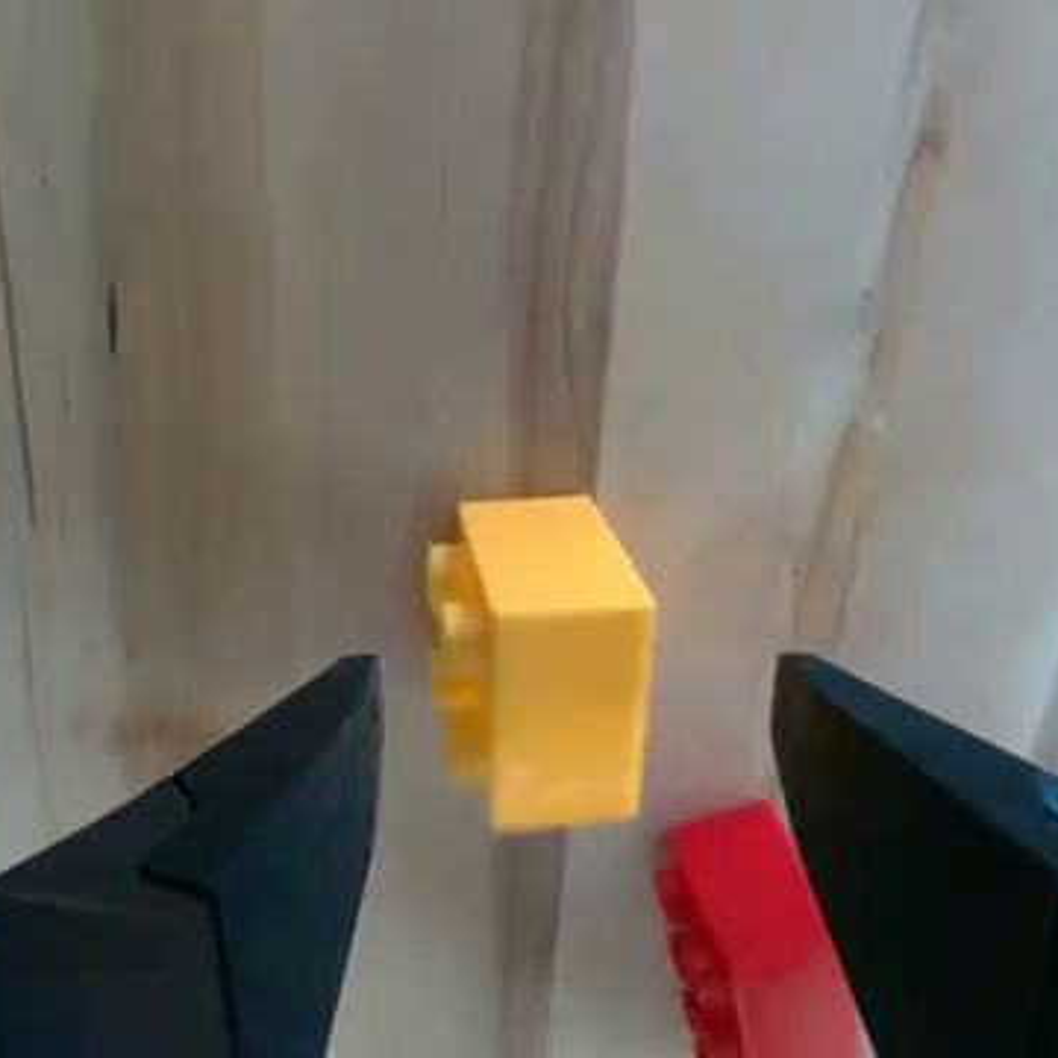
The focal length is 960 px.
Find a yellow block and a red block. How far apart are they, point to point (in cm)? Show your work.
Yellow block: pixel (542, 603), depth ≈ 11.1 cm
Red block: pixel (768, 1009), depth ≈ 14.7 cm
Gap in the image plane ≈ 7.6 cm
Depth gap = 14.7 - 11.1 = 3.6 cm
Total distance = √(gap in the image plane² + depth gap²) = √(7.6² + 3.6²) = 8.4 cm
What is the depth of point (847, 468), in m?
0.145
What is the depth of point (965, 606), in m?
0.160
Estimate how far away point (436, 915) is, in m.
0.171
